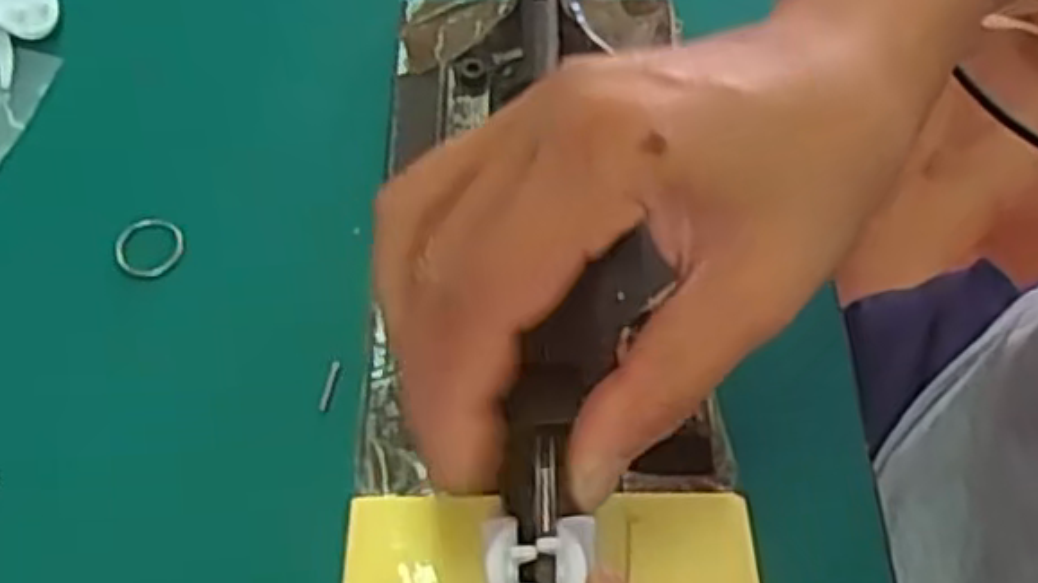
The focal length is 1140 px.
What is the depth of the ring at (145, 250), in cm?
35.9
